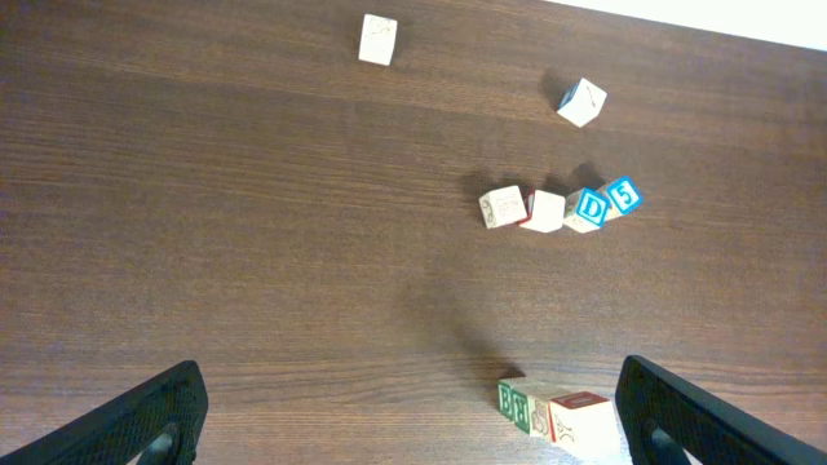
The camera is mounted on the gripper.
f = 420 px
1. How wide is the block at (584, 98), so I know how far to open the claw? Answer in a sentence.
The block at (584, 98) has a width of 3.8 cm.
